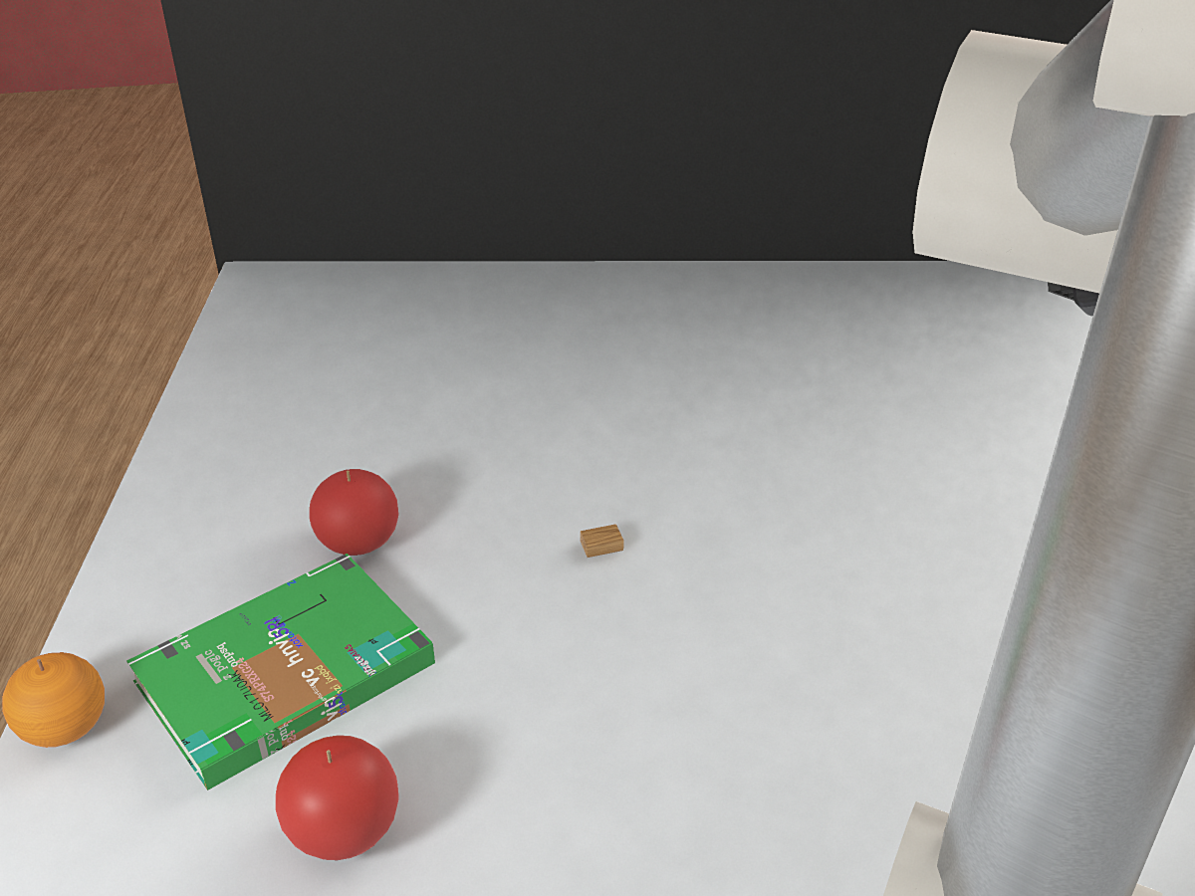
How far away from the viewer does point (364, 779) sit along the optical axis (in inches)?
32.41

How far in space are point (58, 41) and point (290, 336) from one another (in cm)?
314.0

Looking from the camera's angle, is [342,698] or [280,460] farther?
[280,460]

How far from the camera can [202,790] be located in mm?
899

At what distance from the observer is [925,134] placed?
141.9cm

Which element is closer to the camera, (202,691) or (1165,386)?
(1165,386)

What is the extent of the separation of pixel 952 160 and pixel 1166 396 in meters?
0.189

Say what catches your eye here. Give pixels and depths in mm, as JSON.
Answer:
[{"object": "book", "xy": [279, 667], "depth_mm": 962}]

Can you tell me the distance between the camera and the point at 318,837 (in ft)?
2.665

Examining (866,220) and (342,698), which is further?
(866,220)

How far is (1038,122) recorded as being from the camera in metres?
0.517

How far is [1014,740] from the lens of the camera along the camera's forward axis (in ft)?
1.676

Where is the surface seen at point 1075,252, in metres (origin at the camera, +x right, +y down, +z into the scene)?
(0.216, -0.088, 0.561)

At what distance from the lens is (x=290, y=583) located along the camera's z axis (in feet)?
3.397

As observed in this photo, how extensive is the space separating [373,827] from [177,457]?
524 millimetres

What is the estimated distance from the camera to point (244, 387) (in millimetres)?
1302

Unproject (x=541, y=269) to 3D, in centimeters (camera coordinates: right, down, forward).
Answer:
(-6.8, -21.6, 150.0)

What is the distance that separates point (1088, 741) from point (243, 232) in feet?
4.059
